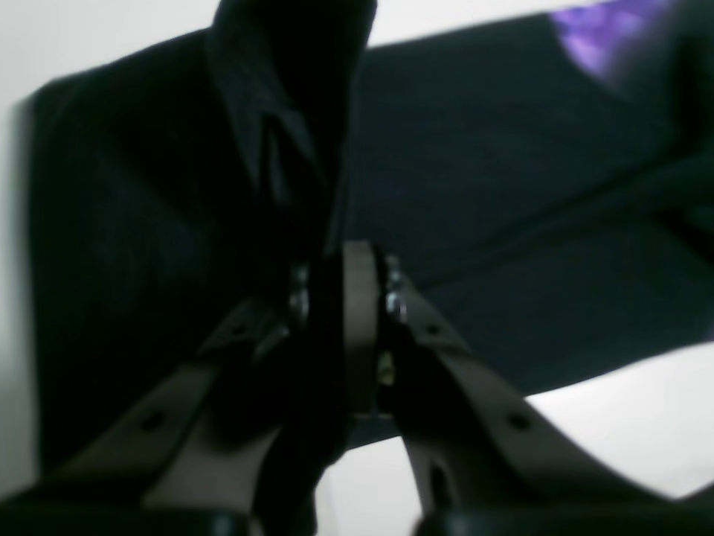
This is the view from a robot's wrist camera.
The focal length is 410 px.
Give me the depth of the point at column 686, row 266. A rough figure will do. Use a full sentence. -> The distance from the camera to the point at column 686, row 266 is 20 cm.
Give me the depth of the point at column 628, row 263. A rough figure will do. Use a full sentence. -> The distance from the camera to the point at column 628, row 263 is 19 cm.
Give me the depth of the point at column 671, row 362. A rough figure will do. Use a full sentence. -> The distance from the camera to the point at column 671, row 362 is 19 cm.
Give me the depth of the point at column 515, row 228. A rough figure will do. Use a full sentence. -> The distance from the camera to the point at column 515, row 228 is 19 cm.
Give me the depth of the point at column 165, row 406. A rough figure will do. Use a full sentence. -> The distance from the camera to the point at column 165, row 406 is 6 cm.
Give me the depth of the point at column 490, row 222. A rough figure will do. Use a full sentence. -> The distance from the camera to the point at column 490, row 222 is 19 cm.
How much distance separates the camera from the point at column 141, row 266? A rough figure will do. Use a full sentence. -> The camera sees the point at column 141, row 266 at a depth of 15 cm.
How far from the point at column 515, row 228 is the point at column 165, row 406? A rough figure will do. Use a full sentence. -> Between the point at column 165, row 406 and the point at column 515, row 228, the distance is 17 cm.
